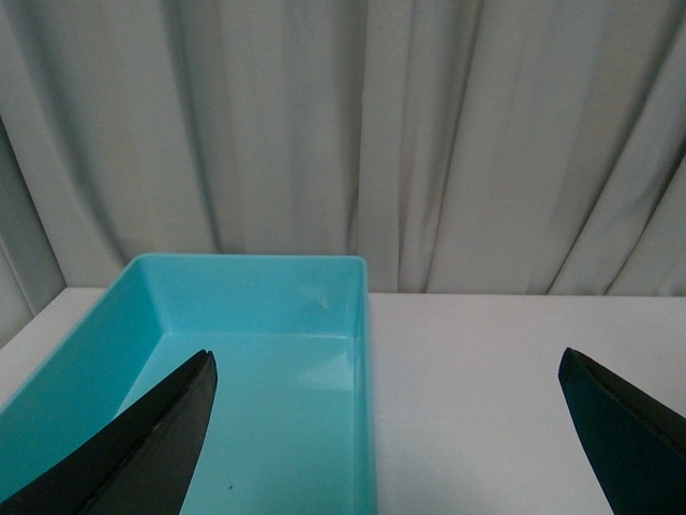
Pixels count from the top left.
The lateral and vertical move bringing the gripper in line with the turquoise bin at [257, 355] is 9.9 centimeters to the left and 24.4 centimeters down.
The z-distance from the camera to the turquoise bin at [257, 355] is 45.7 centimeters.
